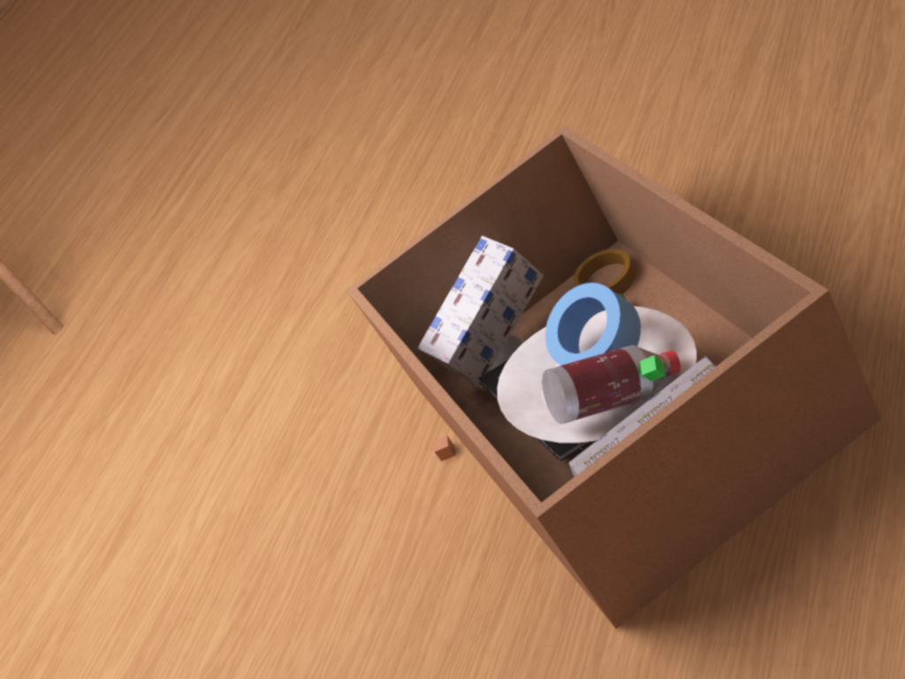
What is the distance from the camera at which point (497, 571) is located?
161.7 cm

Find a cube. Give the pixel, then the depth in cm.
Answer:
[652,368], 148.9 cm

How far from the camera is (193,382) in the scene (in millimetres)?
2270

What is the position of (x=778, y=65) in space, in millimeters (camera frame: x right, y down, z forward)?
(539, -453, 2096)

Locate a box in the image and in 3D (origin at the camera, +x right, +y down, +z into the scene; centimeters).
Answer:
[481, 309], at (4.0, -4.1, 176.3)

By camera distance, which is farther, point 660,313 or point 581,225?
point 581,225

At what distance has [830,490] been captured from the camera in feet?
4.796

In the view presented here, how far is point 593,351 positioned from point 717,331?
24.0cm

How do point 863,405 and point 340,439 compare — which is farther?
point 340,439

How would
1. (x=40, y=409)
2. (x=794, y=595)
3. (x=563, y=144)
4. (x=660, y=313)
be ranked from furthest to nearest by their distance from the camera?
(x=40, y=409) > (x=563, y=144) > (x=660, y=313) > (x=794, y=595)

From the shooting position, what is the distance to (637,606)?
146.6 centimetres

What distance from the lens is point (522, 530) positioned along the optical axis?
1.644m

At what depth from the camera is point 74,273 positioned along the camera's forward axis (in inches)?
110.91

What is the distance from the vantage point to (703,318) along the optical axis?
1757mm

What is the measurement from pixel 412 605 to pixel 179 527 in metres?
0.516

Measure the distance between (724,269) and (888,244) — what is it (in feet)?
0.861

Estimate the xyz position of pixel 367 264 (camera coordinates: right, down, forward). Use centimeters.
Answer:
(-15.3, -13.4, 226.9)

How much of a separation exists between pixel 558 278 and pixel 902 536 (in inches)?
28.75

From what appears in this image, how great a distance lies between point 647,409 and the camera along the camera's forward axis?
1436 millimetres
